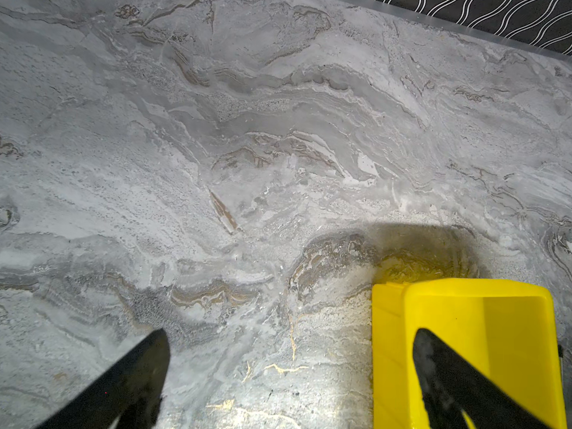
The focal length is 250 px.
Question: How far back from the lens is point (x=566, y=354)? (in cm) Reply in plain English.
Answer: Roughly 35.0 centimeters.

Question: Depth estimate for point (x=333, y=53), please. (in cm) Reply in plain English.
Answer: 32.6 centimeters from the camera.

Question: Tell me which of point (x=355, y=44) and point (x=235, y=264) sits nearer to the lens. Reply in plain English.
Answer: Point (x=235, y=264) is the nearer one.

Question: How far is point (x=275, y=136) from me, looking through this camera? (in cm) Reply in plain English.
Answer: I'd estimate 29.8 centimeters.

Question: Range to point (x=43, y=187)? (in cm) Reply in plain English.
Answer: That's 24.7 centimeters.

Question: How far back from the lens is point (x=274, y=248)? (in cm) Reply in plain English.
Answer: The depth is 28.4 centimeters.

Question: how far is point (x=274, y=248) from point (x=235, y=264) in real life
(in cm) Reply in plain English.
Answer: roughly 4.5 centimeters

